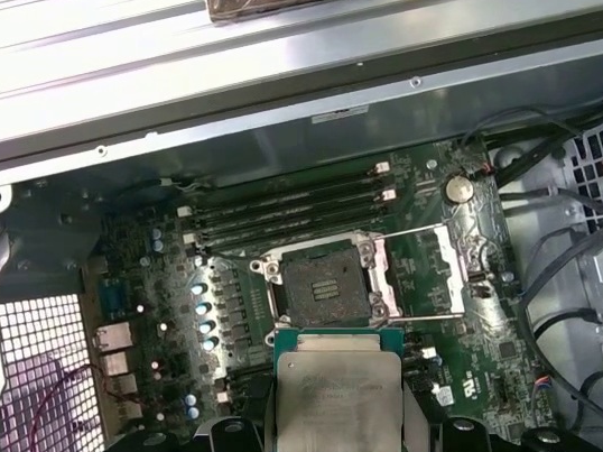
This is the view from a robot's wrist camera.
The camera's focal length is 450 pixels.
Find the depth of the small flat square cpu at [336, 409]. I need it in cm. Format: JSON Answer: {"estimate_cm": 15.2}
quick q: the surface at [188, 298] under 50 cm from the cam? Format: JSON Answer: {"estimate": true}
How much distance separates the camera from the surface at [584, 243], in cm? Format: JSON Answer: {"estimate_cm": 25.9}
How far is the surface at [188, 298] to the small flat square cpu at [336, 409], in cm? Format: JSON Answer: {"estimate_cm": 20.6}
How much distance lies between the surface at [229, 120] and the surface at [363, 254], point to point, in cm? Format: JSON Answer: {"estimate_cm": 16.8}
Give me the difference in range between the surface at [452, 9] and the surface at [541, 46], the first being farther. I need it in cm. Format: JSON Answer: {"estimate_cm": 17.7}
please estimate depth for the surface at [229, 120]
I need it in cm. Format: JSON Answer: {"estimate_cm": 19.0}
